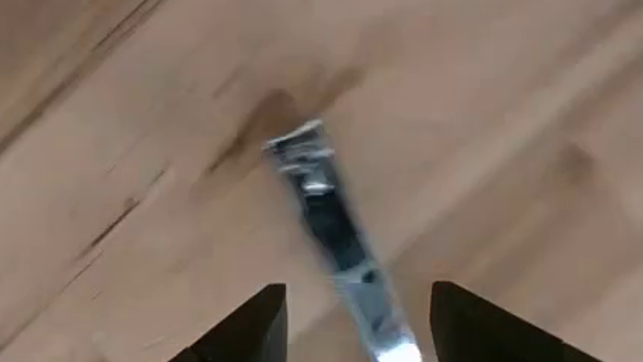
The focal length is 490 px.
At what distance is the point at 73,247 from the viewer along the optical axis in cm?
13.2

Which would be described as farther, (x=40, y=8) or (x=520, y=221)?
(x=520, y=221)

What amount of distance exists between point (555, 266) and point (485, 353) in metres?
0.088

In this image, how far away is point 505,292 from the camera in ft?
0.490

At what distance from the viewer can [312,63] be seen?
0.139 metres

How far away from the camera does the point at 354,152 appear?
0.141 m

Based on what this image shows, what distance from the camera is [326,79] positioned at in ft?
0.457

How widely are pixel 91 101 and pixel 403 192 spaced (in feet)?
0.291

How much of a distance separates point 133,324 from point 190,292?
0.060ft

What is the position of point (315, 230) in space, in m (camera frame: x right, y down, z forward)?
(-0.002, 0.014, 0.136)

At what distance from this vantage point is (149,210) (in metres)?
0.134

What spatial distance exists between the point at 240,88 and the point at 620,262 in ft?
0.423

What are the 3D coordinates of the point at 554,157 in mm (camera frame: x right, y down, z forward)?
(70, -7, 149)

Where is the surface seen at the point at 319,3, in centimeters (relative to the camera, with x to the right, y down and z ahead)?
(0.0, -4.8, 13.8)

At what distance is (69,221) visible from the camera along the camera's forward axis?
0.131 meters

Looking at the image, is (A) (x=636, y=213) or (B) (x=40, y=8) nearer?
(B) (x=40, y=8)

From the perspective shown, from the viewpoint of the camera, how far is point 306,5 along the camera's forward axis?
13.8 centimetres

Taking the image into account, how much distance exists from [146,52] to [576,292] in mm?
146

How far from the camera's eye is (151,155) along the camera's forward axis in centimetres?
13.4

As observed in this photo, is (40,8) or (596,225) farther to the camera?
(596,225)

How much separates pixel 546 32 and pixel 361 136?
6.3 centimetres
